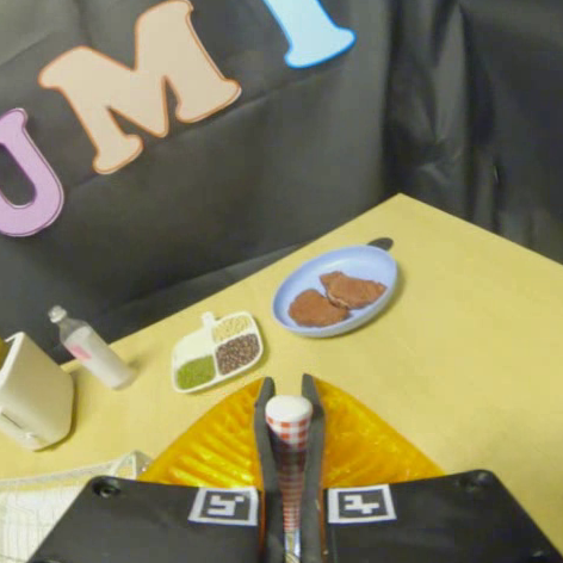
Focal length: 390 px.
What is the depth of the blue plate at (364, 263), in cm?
60.6
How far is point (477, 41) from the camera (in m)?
0.813
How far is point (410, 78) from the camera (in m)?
0.870
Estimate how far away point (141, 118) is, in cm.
81.4
